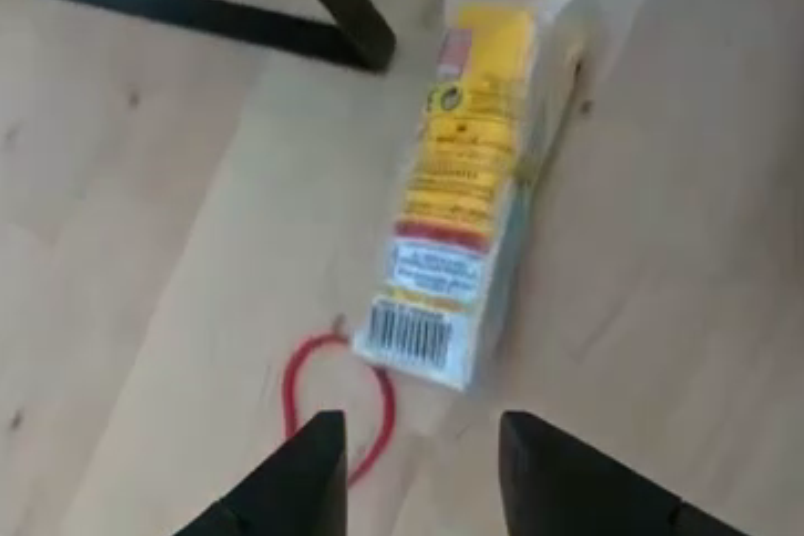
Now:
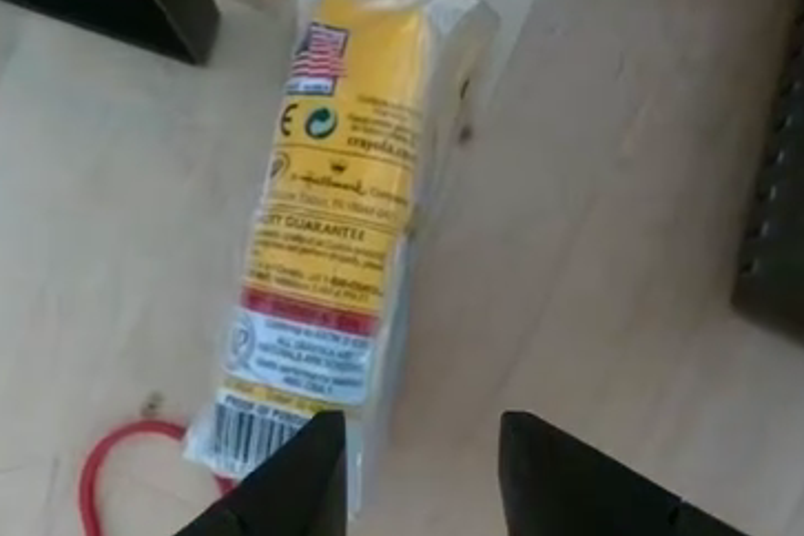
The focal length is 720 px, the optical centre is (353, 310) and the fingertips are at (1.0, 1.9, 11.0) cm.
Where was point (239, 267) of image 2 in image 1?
[393, 210]
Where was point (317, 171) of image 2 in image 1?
[447, 132]
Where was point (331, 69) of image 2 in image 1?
[460, 60]
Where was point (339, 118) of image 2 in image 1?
[464, 93]
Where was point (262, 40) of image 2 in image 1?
[427, 52]
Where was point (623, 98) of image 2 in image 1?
[731, 64]
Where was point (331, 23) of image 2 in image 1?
[461, 27]
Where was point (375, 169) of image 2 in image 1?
[488, 127]
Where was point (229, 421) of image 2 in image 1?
[379, 318]
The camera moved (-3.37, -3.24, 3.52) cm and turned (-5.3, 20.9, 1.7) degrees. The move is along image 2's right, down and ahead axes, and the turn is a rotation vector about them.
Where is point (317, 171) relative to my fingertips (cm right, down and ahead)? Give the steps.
In image 1: (447, 132)
Lens distortion: small
Without the rotation = (447, 132) rotated by (5.3, -20.9, -1.7) degrees = (173, 55)
Shift in x = 173 − 317 = -144 px
Pixels from centre = 173 − 353 = -180 px
Depth = (focal length × move right − pixels from centre × move ahead) ÷ shift = (720 × (-3.37) − (-180) × 3.52) ÷ (-144) = (-2426.4 − (-633.6)) ÷ (-144) = -1792.8 ÷ (-144) = 12.4 cm
Right of the camera = (x − centre x) × depth ÷ focal length = (317 − 353) × 12.4 ÷ 720 = -0.6 cm
Down from the camera = (y − centre y) × depth ÷ focal length = (171 − 310) × 12.4 ÷ 720 = -2.4 cm
Offset = (right, down, depth) − fingertips = (-0.6, -2.4, 12.4) − (1.0, 1.9, 11.0) = (-1.6, -4.3, 1.4) cm
Would closing now pinch that exact spot? no
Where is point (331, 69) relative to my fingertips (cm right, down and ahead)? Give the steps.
In image 1: (460, 60)
Lens distortion: small
Without the rotation = (460, 60) rotated by (5.3, -20.9, -1.7) degrees = (184, -22)
Shift in x = 184 − 331 = -147 px
Pixels from centre = 184 − 353 = -169 px
Depth = (focal length × move right − pixels from centre × move ahead) ÷ shift = (720 × (-3.37) − (-169) × 3.52) ÷ (-147) = (-2426.4 − (-594.88)) ÷ (-147) = -1831.52 ÷ (-147) = 12.5 cm
Right of the camera = (x − centre x) × depth ÷ focal length = (331 − 353) × 12.5 ÷ 720 = -0.4 cm
Down from the camera = (y − centre y) × depth ÷ focal length = (69 − 310) × 12.5 ÷ 720 = -4.2 cm
Offset = (right, down, depth) − fingertips = (-0.4, -4.2, 12.5) − (1.0, 1.9, 11.0) = (-1.4, -6.1, 1.5) cm
Would closing now pinch that exact spot? no
